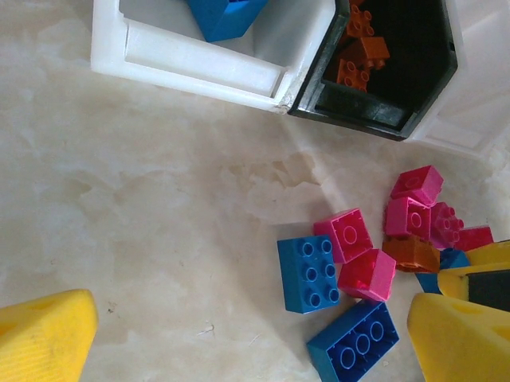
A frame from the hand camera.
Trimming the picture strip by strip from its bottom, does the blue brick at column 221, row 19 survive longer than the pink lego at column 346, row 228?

Yes.

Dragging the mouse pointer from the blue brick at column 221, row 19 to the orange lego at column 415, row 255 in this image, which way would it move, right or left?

Right.

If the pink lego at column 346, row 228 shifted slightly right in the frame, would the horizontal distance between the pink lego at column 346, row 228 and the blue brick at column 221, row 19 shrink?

No.

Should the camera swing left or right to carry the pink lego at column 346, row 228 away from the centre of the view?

Left.

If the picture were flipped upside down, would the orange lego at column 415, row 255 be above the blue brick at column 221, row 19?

Yes.

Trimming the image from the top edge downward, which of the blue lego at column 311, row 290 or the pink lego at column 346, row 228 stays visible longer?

The blue lego.

